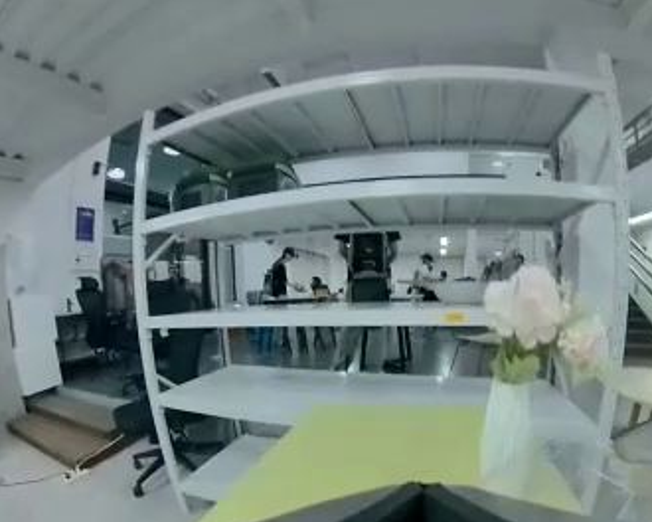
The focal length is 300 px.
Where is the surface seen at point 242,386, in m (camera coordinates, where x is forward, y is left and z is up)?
(1.448, 0.449, -0.608)

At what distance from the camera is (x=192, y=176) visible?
4.785ft

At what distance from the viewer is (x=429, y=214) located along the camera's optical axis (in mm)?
1336

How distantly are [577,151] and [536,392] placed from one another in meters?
1.193

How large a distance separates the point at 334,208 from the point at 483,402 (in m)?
1.006

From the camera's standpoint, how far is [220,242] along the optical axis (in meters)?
1.923

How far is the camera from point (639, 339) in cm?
246.7

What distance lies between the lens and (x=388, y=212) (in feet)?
4.396

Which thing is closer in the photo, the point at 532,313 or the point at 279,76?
the point at 532,313

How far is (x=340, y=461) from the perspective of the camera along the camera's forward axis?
0.512 meters

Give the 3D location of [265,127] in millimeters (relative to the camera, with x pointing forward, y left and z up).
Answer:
(1436, 291, 619)

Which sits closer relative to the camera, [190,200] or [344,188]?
[344,188]

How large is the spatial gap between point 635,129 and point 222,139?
19.678 feet

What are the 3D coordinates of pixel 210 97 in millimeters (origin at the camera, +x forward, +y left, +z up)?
(5937, 2345, 3229)

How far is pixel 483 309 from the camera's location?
33.67 inches

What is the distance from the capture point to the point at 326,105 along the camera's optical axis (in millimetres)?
1256

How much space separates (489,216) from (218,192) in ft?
4.034

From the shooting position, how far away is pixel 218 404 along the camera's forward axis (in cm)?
121.6

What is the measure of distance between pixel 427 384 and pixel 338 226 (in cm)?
94.1

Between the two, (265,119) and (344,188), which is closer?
(344,188)

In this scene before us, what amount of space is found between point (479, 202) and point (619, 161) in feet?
1.772

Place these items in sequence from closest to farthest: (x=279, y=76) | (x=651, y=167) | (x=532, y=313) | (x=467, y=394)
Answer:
(x=532, y=313)
(x=467, y=394)
(x=651, y=167)
(x=279, y=76)

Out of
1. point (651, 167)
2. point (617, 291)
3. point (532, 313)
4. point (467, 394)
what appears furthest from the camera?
point (651, 167)
